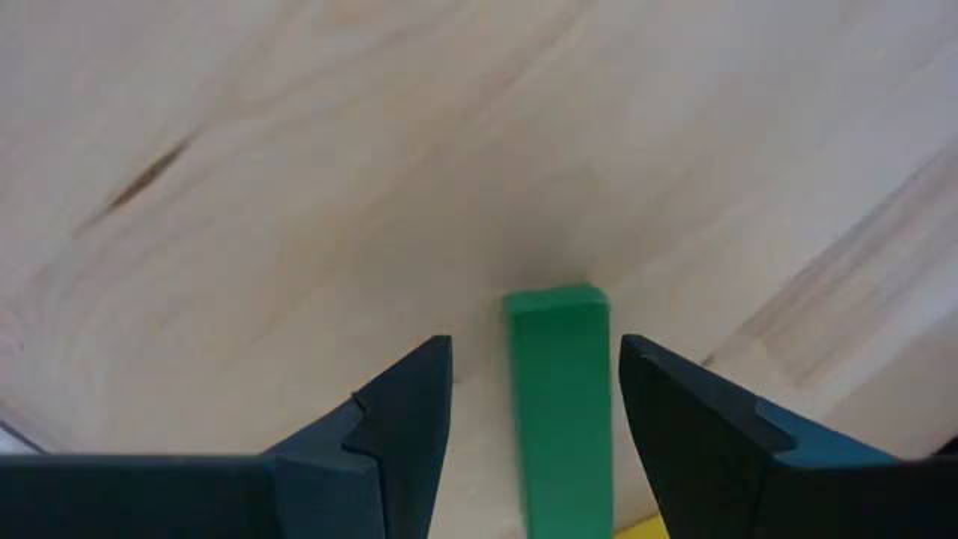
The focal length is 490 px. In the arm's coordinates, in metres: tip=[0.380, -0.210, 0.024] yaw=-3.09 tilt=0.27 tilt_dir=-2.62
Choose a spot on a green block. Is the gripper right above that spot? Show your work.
Green block: at (557, 393)
Going straight down, the gripper lands at: (511, 338)
Offset right in the image ≈ 0.013 m
Offset up in the image ≈ -0.016 m
Image right, in the arm's axes = (cos(yaw), sin(yaw)) = (cos(-3.09), sin(-3.09)) = (-0.999, -0.052)
Image up, in the arm's axes = (-sin(yaw), cos(yaw)) = (0.052, -0.999)
Move = offset right × image right + offset up × image up = 0.013 × (-0.999, -0.052) + (-0.016) × (0.052, -0.999) = (-0.014, 0.015) m
Target = tip + move = (0.380, -0.210) + (-0.014, 0.015) = (0.366, -0.195) m
Length of the move = √((-0.014)² + 0.015²) = 0.021 m
Lined up (within 0.02 m)? 0.021 ≥ 0.02, so no
